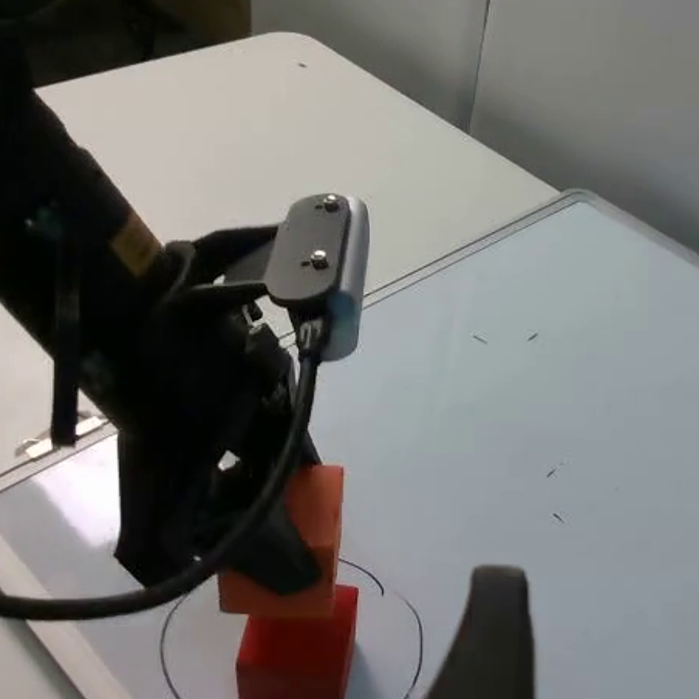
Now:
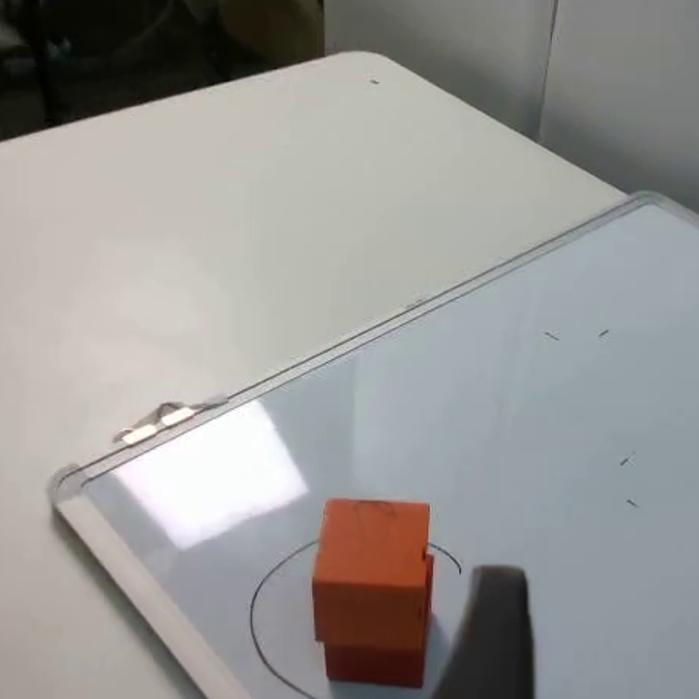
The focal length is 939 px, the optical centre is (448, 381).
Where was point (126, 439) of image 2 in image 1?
[29, 452]
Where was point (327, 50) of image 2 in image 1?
[253, 28]
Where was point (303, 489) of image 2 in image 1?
hidden
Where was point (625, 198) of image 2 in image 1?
[557, 195]
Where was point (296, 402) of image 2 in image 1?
hidden
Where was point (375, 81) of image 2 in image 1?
[302, 64]
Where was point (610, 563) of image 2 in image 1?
[536, 581]
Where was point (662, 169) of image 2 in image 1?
[594, 166]
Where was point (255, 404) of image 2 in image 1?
hidden
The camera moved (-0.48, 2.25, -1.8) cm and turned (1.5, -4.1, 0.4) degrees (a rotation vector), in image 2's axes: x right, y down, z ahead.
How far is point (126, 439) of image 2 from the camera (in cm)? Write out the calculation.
In image 1: (29, 452)
Lens distortion: small
With the camera's turn undone = (29, 452) rotated by (-1.5, 4.1, -0.4) degrees = (107, 477)
Shift in y = 477 - 439 = 38 px
Pixels from centre = 477 - 381 = 96 px
Depth = (focal length * move down - pixels from centre * move ahead) / shift = (939 * 2.25 - 96 * (-1.8)) / 38 = (2112.75 - (-172.8)) / 38 = 2285.55 / 38 = 60.1 cm
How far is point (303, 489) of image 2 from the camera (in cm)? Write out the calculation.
In image 1: hidden, so can't triangulate
Depth by eye ~ 58.1 cm
